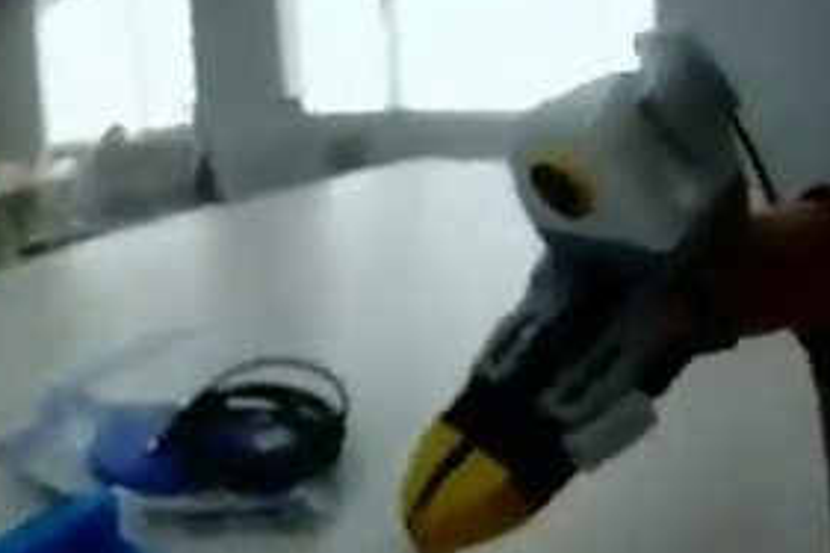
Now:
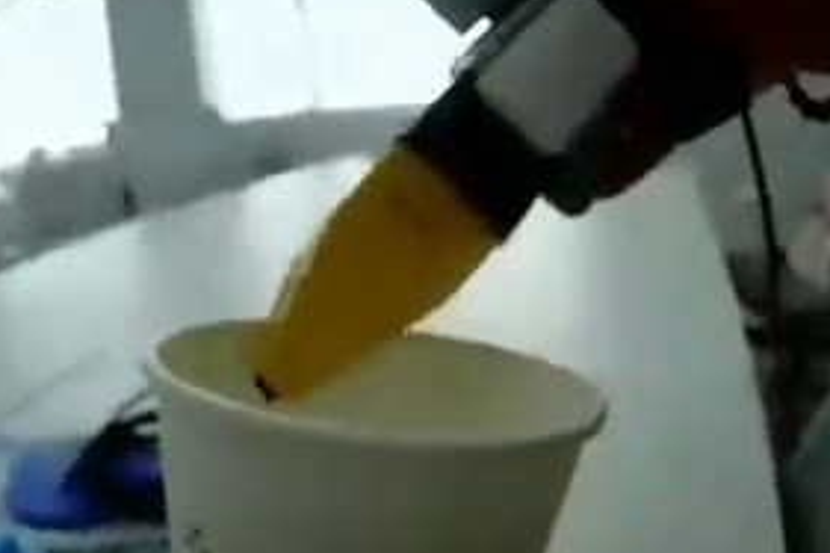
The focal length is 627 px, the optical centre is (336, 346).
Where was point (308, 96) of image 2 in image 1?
[390, 95]
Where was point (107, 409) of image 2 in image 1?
[198, 381]
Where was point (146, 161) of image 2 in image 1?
[224, 143]
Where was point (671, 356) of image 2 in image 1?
[742, 378]
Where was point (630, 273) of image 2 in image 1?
hidden
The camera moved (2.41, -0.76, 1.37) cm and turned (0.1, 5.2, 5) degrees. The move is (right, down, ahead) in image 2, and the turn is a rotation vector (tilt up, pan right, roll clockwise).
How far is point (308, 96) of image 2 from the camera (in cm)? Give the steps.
Match in image 1: (390, 95)
Lens distortion: too large to triangulate
Estimated depth ≈ 261.3 cm
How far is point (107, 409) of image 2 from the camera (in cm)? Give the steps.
Match in image 1: (198, 381)
Lens distortion: too large to triangulate
Estimated depth ≈ 47.0 cm
